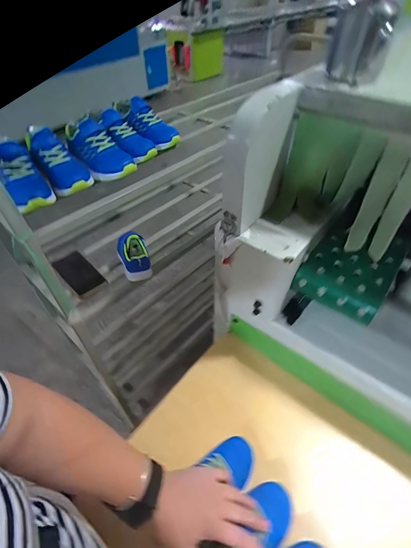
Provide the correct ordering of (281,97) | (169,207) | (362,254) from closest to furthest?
(281,97) < (362,254) < (169,207)

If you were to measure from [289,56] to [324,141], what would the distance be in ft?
2.859

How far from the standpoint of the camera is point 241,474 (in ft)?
1.611

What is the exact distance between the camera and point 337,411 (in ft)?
1.933

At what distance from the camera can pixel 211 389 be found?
584 mm

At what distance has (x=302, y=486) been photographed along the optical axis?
21.34 inches

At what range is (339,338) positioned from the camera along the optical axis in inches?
22.37

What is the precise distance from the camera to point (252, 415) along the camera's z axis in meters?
0.580

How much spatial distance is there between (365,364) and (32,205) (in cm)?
68.1

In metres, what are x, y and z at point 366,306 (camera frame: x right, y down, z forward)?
(0.264, 0.053, 0.483)

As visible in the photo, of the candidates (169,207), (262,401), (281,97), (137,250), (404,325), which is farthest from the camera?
(169,207)

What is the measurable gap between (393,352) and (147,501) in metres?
0.476

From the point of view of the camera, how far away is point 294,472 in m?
0.553

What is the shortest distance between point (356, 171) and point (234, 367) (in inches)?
16.40

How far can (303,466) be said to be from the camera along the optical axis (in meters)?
0.560

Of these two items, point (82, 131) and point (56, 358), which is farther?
point (56, 358)

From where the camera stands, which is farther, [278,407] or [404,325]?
[278,407]

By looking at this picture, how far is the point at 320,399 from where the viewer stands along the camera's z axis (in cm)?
59.6

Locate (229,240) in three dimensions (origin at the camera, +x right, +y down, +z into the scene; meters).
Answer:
(0.042, -0.059, 0.517)

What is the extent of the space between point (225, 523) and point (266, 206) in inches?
19.62

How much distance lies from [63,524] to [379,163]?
2.093 feet

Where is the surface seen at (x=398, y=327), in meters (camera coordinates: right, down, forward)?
(0.302, 0.083, 0.463)

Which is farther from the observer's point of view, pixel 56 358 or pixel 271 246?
pixel 56 358
